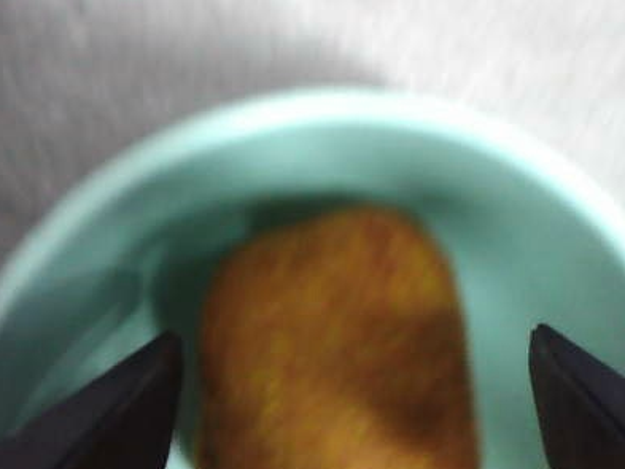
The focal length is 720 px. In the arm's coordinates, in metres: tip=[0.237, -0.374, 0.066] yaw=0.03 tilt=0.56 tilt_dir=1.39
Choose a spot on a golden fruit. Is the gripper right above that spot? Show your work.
Golden fruit: pixel (339, 383)
Spot straight below the gripper: (364, 349)
Gap right in the picture ~ -0.005 m
Gap up in the picture ~ -0.006 m
Picture right, in the arm's axes = (cos(yaw), sin(yaw)) = (cos(0.03), sin(0.03)) = (1.000, 0.030)
Picture up, in the arm's axes = (-sin(yaw), cos(yaw)) = (-0.030, 1.000)
Move = gap right * picture right + gap up * picture up = -0.005 * (1.000, 0.030) + (-0.006) * (-0.030, 1.000) = (-0.005, -0.006) m
Goal = tip + move = (0.237, -0.374) + (-0.005, -0.006) = (0.232, -0.380) m
Length of the move = sqrt((-0.005)**2 + (-0.006)**2) = 0.008 m
Lined up (within 0.02 m)? 0.008 < 0.02, so yes
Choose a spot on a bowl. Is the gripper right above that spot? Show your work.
Bowl: pixel (586, 255)
Spot straight below the gripper: (364, 349)
Gap right in the picture ~ 0.038 m
Gap up in the picture ~ 0.016 m
Picture right, in the arm's axes = (cos(yaw), sin(yaw)) = (cos(0.03), sin(0.03)) = (1.000, 0.030)
Picture up, in the arm's axes = (-sin(yaw), cos(yaw)) = (-0.030, 1.000)
Move = gap right * picture right + gap up * picture up = 0.038 * (1.000, 0.030) + 0.016 * (-0.030, 1.000) = (0.038, 0.017) m
Goal = tip + move = (0.237, -0.374) + (0.038, 0.017) = (0.275, -0.357) m
Length of the move = sqrt(0.038**2 + 0.017**2) = 0.042 m
Lined up (within 0.02 m)? 0.042 >= 0.02, so no
